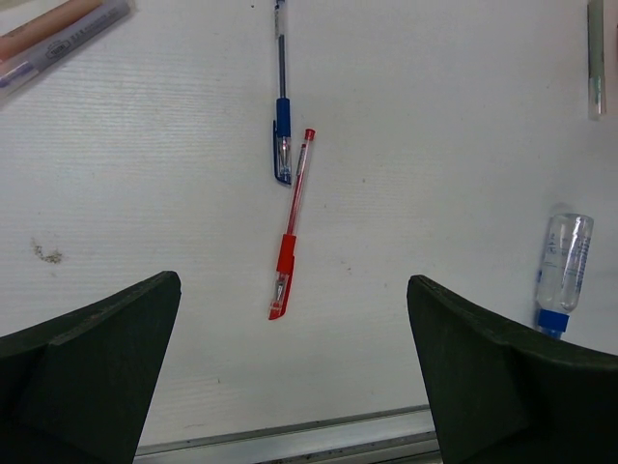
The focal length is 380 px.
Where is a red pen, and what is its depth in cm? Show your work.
Pixel: (286, 253)
Edge pixels: (276, 318), (308, 128)
Span in pixels = √((308 - 276)² + (318 - 128)²) = 193 px
Actual span ≈ 14.7 cm
Distance = focal length × actual span / span in pixels = 380 × 14.7 / 193 = 28.9 cm
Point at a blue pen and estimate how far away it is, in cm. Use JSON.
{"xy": [282, 126], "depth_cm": 28.4}
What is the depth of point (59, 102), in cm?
25.2
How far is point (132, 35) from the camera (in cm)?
26.3
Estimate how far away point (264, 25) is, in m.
0.287
